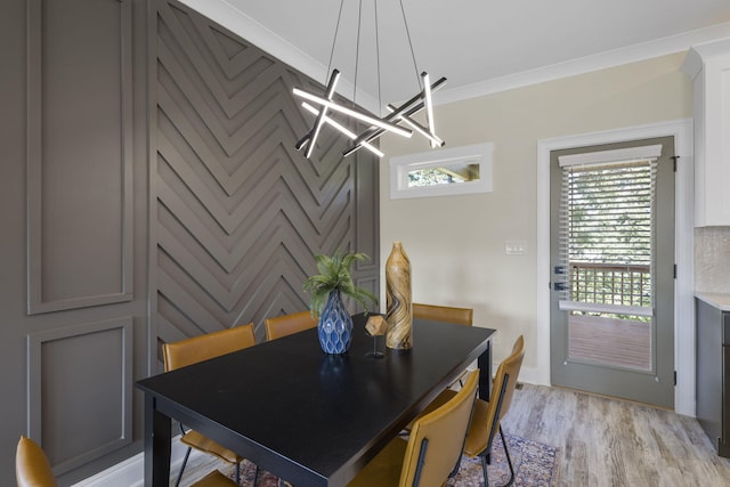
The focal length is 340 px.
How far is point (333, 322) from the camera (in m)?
1.627
